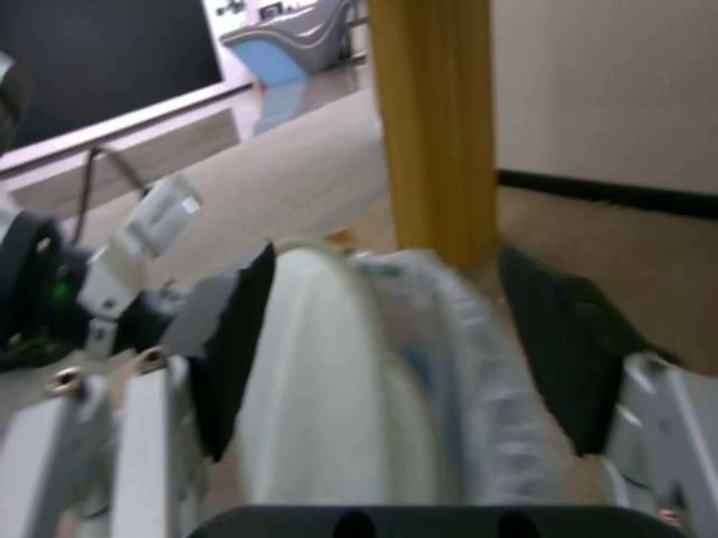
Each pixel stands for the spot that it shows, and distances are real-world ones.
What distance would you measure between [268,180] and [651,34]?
1785 mm

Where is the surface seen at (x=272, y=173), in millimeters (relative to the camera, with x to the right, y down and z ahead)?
(-536, -441, 2238)

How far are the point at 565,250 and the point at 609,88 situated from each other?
0.384 m

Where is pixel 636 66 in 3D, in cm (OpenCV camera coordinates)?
(73.7, -40.4, 94.9)

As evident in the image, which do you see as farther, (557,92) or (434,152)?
(557,92)

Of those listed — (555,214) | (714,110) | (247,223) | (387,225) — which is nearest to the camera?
(714,110)

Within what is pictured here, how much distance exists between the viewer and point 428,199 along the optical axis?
89.0 centimetres

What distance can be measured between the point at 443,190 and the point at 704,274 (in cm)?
57.5

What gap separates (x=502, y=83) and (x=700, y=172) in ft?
1.891

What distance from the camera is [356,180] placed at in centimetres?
184.7

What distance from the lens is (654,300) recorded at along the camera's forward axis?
0.757m

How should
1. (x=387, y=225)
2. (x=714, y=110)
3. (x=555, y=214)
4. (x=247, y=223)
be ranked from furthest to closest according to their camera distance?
1. (x=247, y=223)
2. (x=387, y=225)
3. (x=555, y=214)
4. (x=714, y=110)

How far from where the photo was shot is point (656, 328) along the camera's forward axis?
0.702 metres

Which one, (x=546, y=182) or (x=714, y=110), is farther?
(x=546, y=182)

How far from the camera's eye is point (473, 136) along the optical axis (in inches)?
37.78

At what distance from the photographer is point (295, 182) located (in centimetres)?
201.4

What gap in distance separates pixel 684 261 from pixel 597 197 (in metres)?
0.337

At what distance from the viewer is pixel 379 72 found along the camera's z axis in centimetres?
73.7

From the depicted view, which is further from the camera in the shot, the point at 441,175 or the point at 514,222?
the point at 514,222

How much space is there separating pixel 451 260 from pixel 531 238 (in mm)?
259

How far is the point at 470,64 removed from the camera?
0.901 m

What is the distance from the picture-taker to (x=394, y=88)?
0.760m

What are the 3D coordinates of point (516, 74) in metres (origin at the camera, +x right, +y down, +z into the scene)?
(0.523, -0.486, 1.196)
